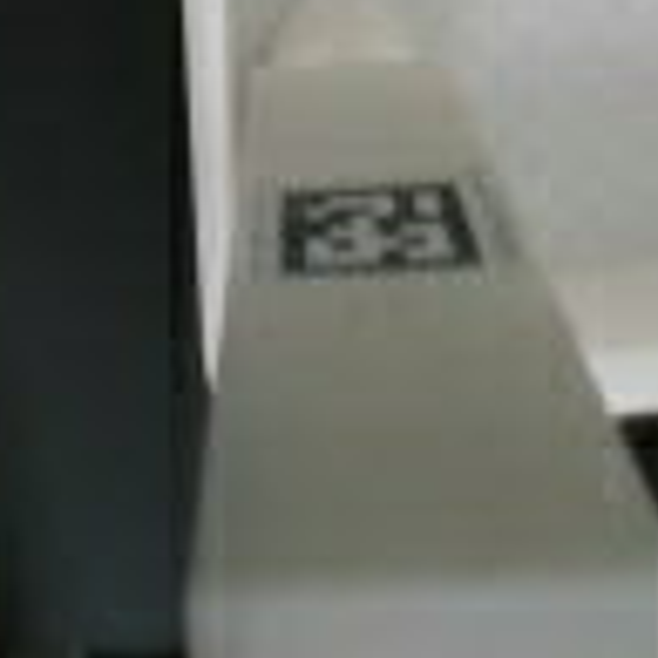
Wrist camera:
1. closest to cam between point (613, 206) and point (566, 410)?
Point (566, 410), by the look of it.
2. what depth is point (634, 396) at
Estimated at 18.5 centimeters.
3. Tell me how far into the scene point (57, 362) sits, measured from the camera.
Approximately 21.5 centimeters.
